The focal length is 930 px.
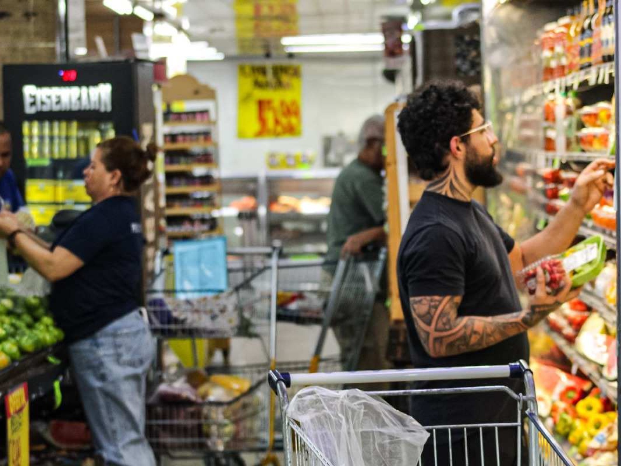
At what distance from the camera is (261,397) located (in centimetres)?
573

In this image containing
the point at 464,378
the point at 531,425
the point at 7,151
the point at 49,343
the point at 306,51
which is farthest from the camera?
the point at 306,51

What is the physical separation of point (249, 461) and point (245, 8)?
19.7ft

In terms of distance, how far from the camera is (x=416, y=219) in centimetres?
283

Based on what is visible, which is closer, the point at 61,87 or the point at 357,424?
the point at 357,424

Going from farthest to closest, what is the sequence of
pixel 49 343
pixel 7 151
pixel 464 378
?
pixel 7 151, pixel 49 343, pixel 464 378

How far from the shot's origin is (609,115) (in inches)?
160

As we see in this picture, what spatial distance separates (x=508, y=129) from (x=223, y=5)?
5.36 meters

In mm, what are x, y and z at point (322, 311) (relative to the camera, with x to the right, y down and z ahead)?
(75, 479, 5683)

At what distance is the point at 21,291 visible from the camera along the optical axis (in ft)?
14.1

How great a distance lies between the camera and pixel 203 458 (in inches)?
196

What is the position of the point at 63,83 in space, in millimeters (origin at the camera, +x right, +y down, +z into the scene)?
(-1408, -852, 5288)

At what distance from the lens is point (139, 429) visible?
438 cm

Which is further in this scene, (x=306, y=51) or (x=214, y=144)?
(x=306, y=51)

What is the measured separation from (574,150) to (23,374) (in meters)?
2.72

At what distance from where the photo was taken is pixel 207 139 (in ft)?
36.0

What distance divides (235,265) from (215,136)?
532cm

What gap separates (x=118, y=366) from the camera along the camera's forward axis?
431 centimetres

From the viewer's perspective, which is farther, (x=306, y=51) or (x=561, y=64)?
(x=306, y=51)

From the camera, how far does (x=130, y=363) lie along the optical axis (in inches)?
172

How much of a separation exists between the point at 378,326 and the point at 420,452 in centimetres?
370

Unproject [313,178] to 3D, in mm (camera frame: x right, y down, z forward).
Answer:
(40, -749, 12664)

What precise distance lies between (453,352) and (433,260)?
0.28 meters
